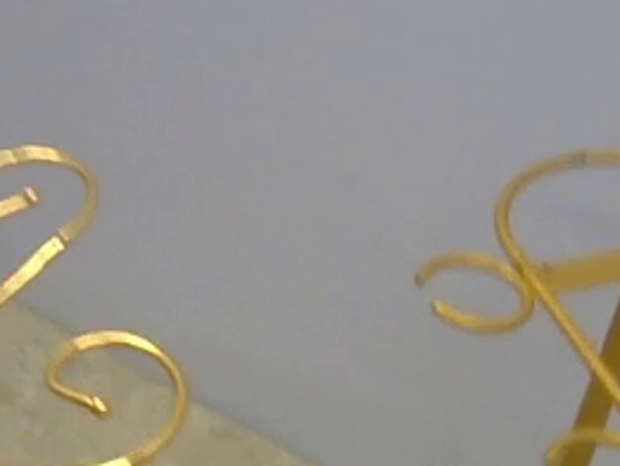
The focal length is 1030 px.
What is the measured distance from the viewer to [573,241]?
0.501 metres

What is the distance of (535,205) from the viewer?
50.3 cm

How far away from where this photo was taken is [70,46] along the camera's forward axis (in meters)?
0.611

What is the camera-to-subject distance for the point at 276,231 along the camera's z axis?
0.600 meters

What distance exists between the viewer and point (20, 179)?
2.338 feet

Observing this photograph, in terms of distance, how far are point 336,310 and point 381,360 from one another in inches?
1.50

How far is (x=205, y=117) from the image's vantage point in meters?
0.586

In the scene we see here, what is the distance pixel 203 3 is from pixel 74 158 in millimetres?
153

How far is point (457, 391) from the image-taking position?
23.14 inches

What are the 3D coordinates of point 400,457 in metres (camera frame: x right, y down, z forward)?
(0.052, 0.136, 0.642)

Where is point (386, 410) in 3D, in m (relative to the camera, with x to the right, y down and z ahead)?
(0.042, 0.105, 0.629)

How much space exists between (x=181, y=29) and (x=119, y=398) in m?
0.287

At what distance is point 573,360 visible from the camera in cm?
53.6

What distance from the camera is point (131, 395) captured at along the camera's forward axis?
28.63 inches

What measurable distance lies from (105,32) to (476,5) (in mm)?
219

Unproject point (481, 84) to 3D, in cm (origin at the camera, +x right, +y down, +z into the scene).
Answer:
(6.9, -6.3, 48.6)
